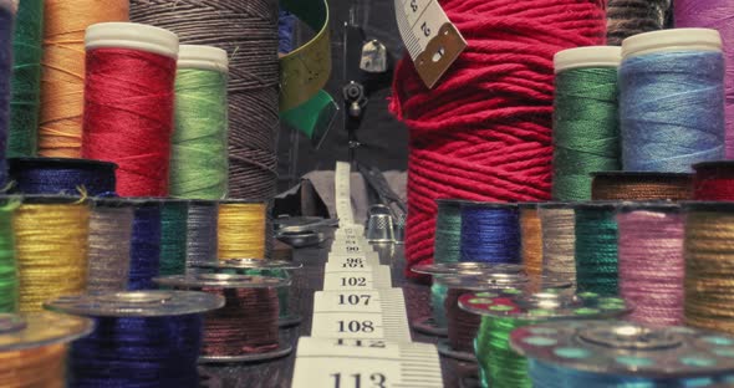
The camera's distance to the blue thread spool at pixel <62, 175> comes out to 8.9 inches.
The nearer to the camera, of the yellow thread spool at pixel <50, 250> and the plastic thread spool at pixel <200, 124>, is the yellow thread spool.
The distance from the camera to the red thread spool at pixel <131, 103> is 10.3 inches.
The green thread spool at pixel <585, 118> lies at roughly 10.7 inches from the camera.
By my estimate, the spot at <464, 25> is 11.6 inches from the camera.
